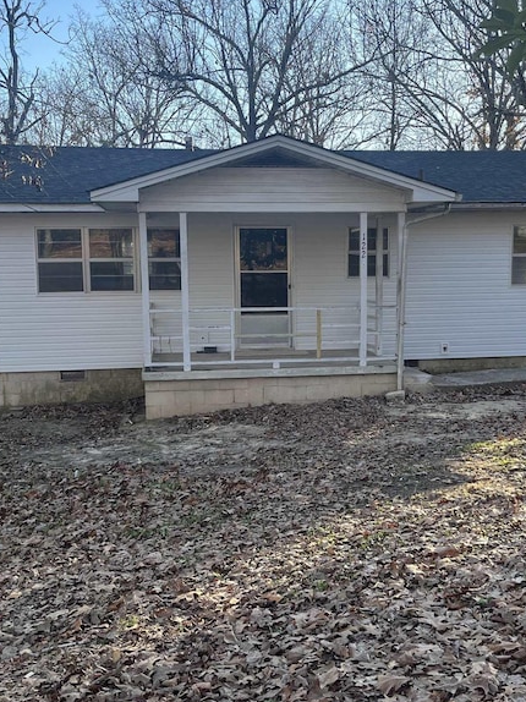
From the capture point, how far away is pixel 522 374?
12118 mm

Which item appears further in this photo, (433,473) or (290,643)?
(433,473)

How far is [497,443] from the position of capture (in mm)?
8114

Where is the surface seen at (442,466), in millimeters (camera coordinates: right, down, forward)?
(1758, 1133, 7292)

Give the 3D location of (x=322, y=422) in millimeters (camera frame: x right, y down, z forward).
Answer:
(790, 950, 9945)

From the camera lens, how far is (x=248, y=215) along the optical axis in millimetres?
12641

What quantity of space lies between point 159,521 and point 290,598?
2.13m

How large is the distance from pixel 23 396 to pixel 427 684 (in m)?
10.2

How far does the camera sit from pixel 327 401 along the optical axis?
442 inches

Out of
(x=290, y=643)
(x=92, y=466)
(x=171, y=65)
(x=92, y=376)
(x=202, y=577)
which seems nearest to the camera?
(x=290, y=643)

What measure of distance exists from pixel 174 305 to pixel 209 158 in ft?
10.5

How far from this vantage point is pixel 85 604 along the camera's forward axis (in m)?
4.92

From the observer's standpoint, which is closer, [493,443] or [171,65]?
[493,443]

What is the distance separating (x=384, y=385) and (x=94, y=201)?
16.4 ft

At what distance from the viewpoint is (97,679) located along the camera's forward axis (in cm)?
390

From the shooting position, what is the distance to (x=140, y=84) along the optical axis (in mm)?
29598

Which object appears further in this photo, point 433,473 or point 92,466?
point 92,466

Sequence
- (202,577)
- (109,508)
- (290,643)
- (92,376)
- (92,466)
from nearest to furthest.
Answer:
(290,643)
(202,577)
(109,508)
(92,466)
(92,376)

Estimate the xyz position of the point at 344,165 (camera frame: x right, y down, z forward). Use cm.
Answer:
(114, -259, 1050)

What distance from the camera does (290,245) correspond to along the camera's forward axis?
42.2 feet

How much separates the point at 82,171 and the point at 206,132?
17.3m

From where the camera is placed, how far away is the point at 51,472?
27.4ft

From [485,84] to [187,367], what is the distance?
17207 mm
